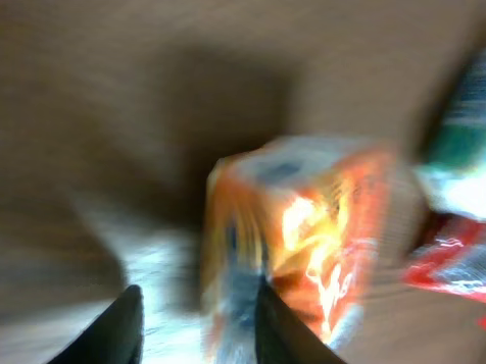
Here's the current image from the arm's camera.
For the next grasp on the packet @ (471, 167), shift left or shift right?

right

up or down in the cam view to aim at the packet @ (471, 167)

up

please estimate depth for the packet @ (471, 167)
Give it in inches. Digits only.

5.9

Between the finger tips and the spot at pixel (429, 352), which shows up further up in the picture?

the finger tips

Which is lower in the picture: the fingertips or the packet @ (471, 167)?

the fingertips

